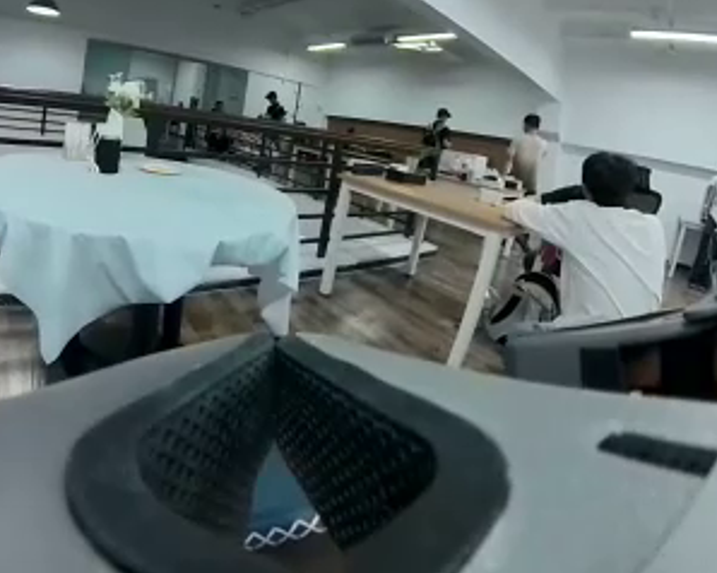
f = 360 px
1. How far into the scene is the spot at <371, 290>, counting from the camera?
Roughly 255.3 cm.
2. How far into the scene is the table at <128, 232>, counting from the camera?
Roughly 57.1 cm.
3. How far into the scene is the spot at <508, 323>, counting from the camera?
Roughly 215.2 cm.
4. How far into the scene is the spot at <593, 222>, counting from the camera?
Roughly 126.4 cm.
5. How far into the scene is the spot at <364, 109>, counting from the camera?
Roughly 605.9 cm.
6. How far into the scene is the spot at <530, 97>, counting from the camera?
Roughly 513.7 cm.
